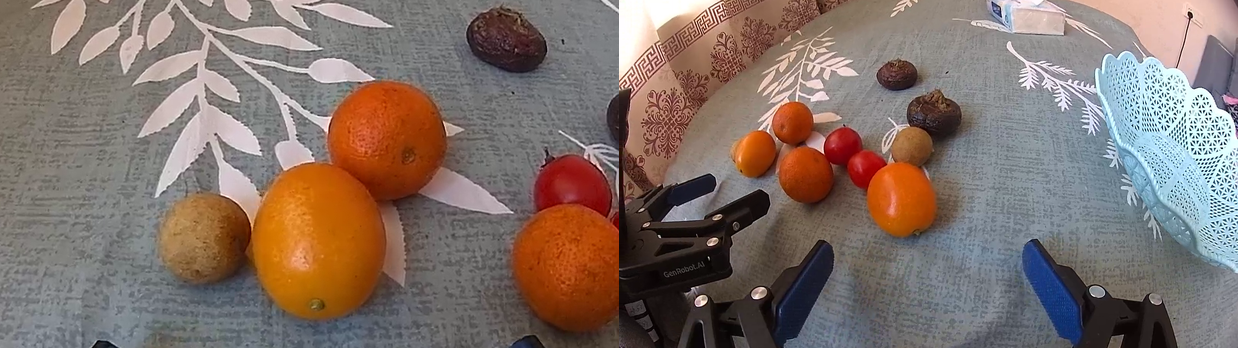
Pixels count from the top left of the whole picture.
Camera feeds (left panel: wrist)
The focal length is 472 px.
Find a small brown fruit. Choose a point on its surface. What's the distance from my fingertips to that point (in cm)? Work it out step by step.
Where the fingertips would meet: pixel (314, 331), depth ≈ 13.1 cm
Small brown fruit: pixel (204, 237), depth ≈ 12.4 cm
Ahead = object depth − fingertip depth = 12.4 − 13.1 = -0.7 cm
Right of the fingertips ≈ -3.0 cm
Down from the fingertips ≈ -2.7 cm
Distance = √(ahead² + right² + down²) = √((-0.7)² + (-3.0)² + (-2.7)²) = 4.1 cm
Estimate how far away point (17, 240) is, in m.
0.140
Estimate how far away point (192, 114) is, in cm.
18.2
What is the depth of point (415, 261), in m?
0.144
